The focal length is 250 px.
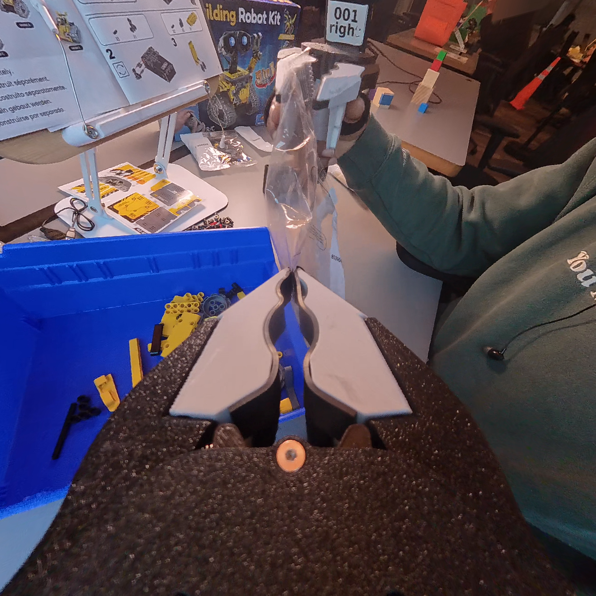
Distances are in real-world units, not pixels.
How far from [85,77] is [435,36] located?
3.252m

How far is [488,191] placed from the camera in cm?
37.6

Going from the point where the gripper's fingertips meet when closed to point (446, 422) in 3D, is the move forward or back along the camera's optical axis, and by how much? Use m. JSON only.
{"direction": "back", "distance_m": 0.090}

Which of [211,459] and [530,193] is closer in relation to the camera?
[211,459]

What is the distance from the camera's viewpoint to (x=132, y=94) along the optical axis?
10.81 inches

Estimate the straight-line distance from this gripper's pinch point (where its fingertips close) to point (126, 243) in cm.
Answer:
21.0

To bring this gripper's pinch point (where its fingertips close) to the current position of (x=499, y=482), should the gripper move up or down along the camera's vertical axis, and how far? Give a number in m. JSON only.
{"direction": "down", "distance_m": 0.053}

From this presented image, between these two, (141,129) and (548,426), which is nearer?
(548,426)

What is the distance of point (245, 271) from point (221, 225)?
0.453 ft

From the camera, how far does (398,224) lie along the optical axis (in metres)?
0.413

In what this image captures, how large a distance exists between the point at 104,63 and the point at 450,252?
1.656 feet

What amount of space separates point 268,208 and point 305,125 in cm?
5.1

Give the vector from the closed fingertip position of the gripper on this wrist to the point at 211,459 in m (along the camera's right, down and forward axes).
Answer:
(-0.018, 0.048, -0.101)

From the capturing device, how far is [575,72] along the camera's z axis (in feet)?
12.720

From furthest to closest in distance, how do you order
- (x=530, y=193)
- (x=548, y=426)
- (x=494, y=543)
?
(x=530, y=193) > (x=548, y=426) > (x=494, y=543)

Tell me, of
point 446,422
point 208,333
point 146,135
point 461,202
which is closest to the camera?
point 446,422

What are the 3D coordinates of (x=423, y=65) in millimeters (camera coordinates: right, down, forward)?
(627, -1158, 1248)

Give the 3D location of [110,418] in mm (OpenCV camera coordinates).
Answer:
(-47, 30, 62)

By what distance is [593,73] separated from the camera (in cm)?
310.3

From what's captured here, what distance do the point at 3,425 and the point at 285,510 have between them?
320 mm

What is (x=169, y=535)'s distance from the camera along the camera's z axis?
0.137ft

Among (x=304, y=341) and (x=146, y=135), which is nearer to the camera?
(x=304, y=341)

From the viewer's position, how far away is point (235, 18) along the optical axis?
0.465 m

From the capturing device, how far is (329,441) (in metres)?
0.257

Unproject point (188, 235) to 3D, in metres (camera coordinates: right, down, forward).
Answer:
(-0.121, -0.069, 0.276)

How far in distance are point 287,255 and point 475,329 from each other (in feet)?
0.976

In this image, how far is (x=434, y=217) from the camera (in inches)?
15.57
